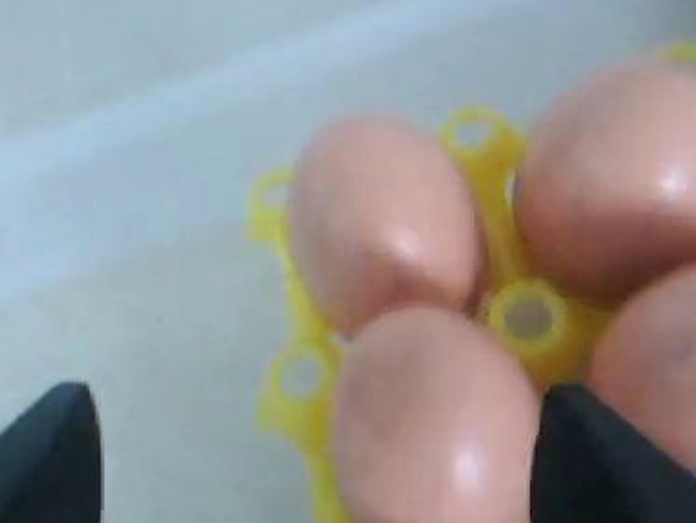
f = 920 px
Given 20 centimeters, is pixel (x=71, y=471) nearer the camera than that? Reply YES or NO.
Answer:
YES
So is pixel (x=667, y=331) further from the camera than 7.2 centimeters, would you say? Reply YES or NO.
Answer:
YES
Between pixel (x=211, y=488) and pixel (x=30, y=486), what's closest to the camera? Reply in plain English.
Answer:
Pixel (x=30, y=486) sits closer.
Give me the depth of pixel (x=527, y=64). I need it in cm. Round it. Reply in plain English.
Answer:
The depth is 27 centimeters.
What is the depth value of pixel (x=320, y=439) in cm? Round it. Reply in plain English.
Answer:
Its depth is about 19 centimeters.
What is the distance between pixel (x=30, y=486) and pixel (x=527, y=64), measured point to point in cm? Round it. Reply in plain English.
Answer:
I get 21 centimeters.
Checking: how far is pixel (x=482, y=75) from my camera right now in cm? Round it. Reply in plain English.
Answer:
Around 26 centimeters.
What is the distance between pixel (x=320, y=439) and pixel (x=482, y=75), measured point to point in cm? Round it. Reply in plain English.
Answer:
Approximately 12 centimeters.
